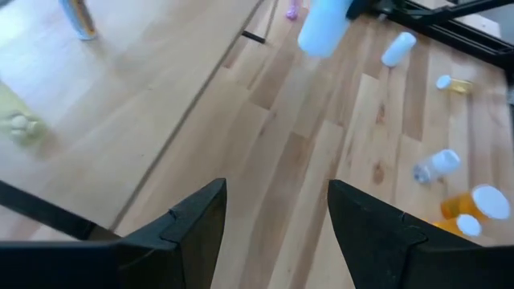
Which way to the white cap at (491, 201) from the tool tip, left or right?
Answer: right
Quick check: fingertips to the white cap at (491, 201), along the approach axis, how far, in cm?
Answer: 20
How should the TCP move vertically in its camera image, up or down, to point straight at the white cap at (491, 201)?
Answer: down
